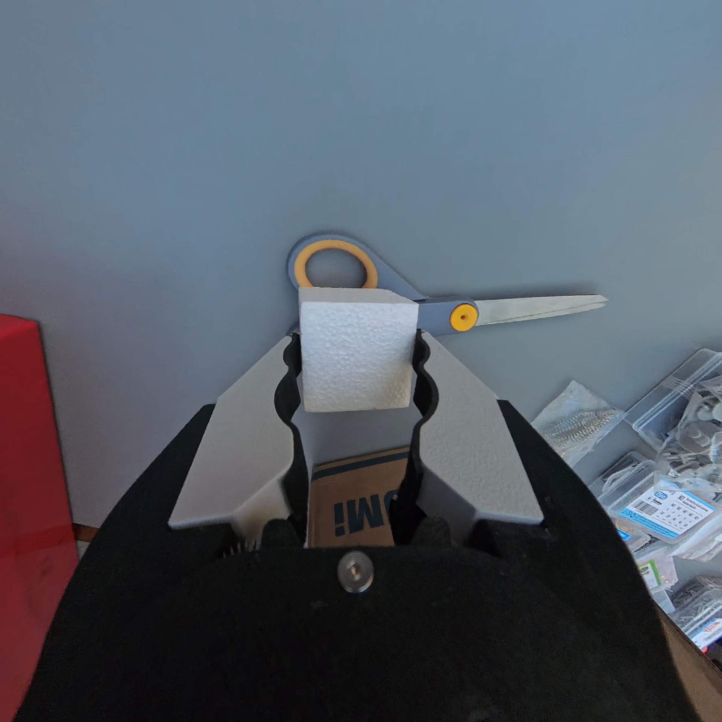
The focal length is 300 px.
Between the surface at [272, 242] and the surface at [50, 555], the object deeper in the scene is the surface at [50, 555].
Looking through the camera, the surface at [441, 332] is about seven inches away.
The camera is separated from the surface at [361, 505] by eight inches.
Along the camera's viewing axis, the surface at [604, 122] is six inches out.
